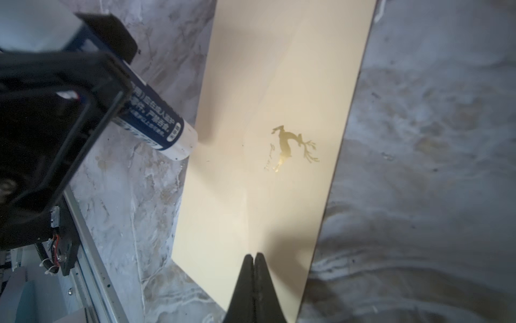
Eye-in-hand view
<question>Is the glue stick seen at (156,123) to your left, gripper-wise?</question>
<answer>yes</answer>
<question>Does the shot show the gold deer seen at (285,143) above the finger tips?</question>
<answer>yes</answer>
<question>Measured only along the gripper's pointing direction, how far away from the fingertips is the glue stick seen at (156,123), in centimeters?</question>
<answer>3.2 centimeters</answer>
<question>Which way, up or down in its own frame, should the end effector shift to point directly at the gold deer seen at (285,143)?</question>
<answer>up</answer>
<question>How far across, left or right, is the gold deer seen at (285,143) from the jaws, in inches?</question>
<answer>right 0.8 inches</answer>
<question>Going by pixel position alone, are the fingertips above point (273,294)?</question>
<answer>yes</answer>
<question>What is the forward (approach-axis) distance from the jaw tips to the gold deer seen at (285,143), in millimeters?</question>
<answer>36 millimeters</answer>
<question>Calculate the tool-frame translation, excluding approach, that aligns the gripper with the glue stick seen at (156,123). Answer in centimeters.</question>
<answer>left 5.0 centimeters; up 6.1 centimeters</answer>
